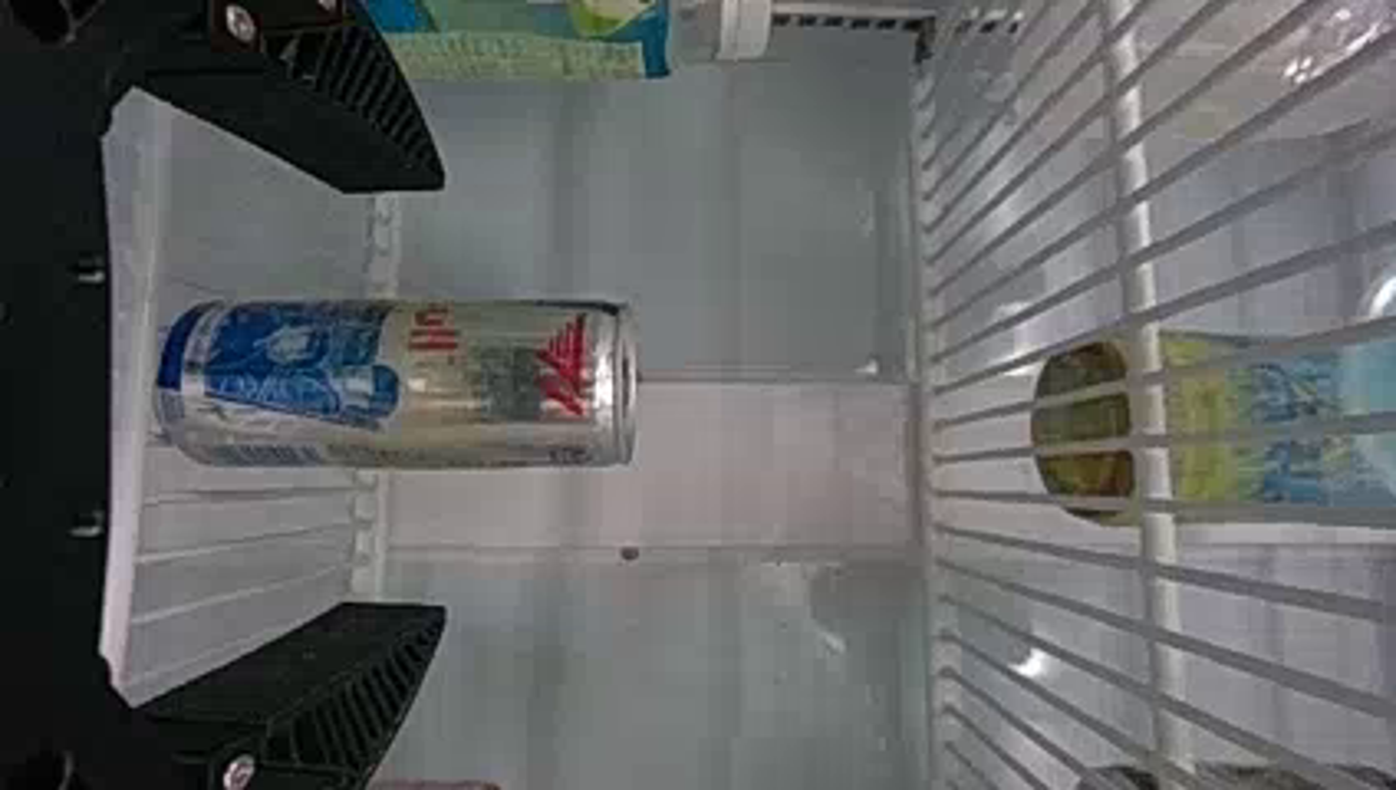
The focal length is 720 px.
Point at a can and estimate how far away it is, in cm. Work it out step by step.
Position in the image: (403, 386)
Edges: (156, 383), (633, 383)
Size in the image = 633 - 156 = 477 px
Actual size: about 13.2 cm
Depth = focal length * actual size / size in the image = 720 * 13.2 / 477 = 19.9 cm
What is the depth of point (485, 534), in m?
0.35
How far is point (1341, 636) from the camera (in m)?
0.39
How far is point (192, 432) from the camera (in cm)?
20.2
